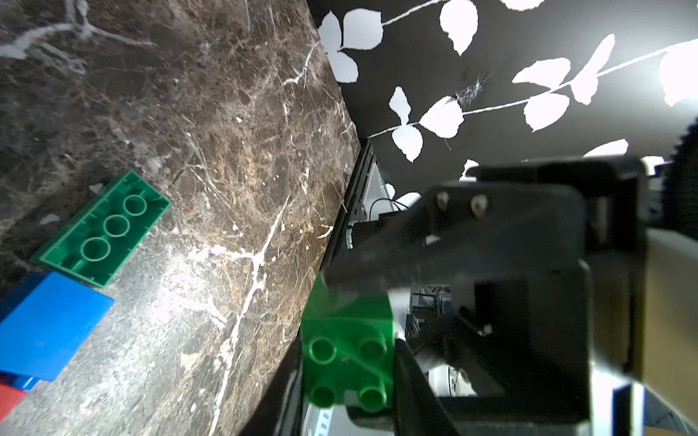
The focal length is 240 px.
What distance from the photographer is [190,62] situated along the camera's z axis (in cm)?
23.4

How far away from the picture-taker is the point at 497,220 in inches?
3.03

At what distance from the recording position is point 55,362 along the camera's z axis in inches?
4.65

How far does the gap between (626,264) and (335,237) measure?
0.39 metres

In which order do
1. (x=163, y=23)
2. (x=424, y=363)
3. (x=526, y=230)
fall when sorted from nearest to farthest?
(x=526, y=230) → (x=424, y=363) → (x=163, y=23)

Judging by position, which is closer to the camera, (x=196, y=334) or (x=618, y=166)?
(x=618, y=166)

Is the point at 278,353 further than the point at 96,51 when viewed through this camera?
Yes

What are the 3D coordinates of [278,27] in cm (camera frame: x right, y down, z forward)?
(-9.7, -25.9, 36.8)

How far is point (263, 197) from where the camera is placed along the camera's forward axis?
299 mm

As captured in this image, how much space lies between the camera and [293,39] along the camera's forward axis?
400 mm

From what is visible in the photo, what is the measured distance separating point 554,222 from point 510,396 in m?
0.06

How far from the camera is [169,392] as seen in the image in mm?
187

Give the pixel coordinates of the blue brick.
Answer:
[49,324]

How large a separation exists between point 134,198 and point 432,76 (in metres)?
0.59

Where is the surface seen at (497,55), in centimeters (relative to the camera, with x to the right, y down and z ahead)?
(31.9, -30.0, 50.3)

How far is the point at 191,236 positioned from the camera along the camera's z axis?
216 millimetres

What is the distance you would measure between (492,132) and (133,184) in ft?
2.28

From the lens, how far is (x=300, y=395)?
8.2cm
